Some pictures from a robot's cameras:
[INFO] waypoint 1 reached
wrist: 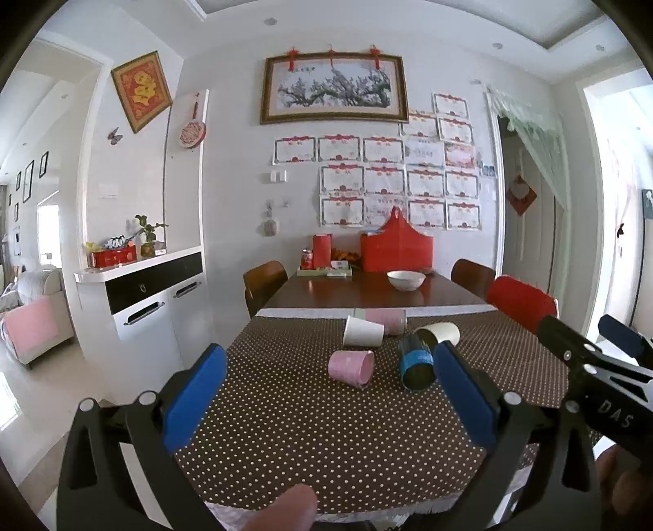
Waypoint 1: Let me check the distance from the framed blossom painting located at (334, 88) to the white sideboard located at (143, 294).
171.6 cm
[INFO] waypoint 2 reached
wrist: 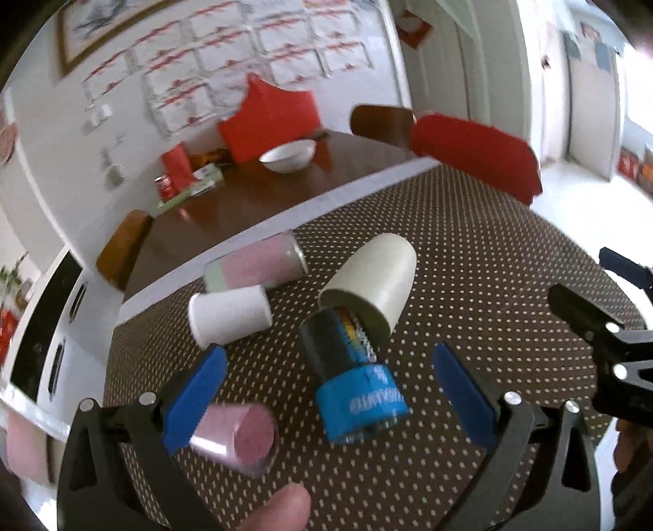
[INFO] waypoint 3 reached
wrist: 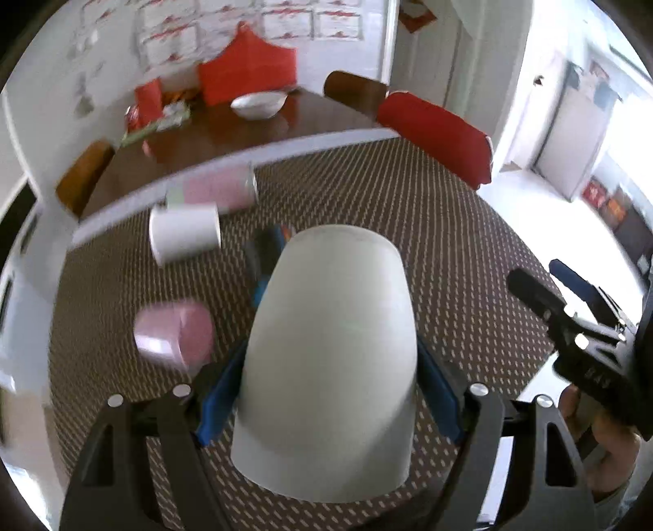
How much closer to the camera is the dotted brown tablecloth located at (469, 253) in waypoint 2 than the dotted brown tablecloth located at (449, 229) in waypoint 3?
4.9 cm
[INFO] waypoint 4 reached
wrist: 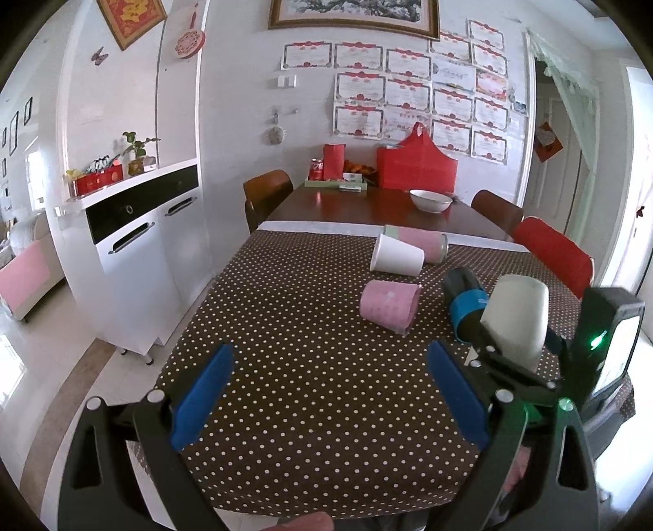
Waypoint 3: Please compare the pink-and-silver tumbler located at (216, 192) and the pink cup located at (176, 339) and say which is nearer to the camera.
the pink cup
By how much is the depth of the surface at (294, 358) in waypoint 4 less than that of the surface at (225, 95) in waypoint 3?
48.5 cm
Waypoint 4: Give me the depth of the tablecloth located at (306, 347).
30.7 cm
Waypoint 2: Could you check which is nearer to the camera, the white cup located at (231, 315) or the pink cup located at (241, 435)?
the pink cup
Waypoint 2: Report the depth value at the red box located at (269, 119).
86.6 cm
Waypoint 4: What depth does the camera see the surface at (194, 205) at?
139.1 cm
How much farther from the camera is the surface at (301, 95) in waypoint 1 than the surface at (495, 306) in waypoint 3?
111.5 cm
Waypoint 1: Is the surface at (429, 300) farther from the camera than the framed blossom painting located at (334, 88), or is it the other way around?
the framed blossom painting located at (334, 88)
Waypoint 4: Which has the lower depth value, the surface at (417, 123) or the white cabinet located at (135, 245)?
the white cabinet located at (135, 245)
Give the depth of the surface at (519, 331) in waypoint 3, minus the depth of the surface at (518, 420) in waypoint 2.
20.5 cm
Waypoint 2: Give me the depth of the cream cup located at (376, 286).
22.0 cm
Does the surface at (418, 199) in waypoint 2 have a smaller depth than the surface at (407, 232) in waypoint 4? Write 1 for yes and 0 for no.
1
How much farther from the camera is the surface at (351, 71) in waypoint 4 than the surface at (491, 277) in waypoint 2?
78.9 cm
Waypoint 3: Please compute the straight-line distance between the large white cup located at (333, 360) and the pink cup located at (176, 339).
16.4 cm
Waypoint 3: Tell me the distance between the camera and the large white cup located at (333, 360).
8.1 cm
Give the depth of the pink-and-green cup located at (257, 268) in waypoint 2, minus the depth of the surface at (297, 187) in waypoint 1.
-123.1 cm
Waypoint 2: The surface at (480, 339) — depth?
22.5 cm
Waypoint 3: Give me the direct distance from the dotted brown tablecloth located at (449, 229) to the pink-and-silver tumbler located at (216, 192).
35.0 cm
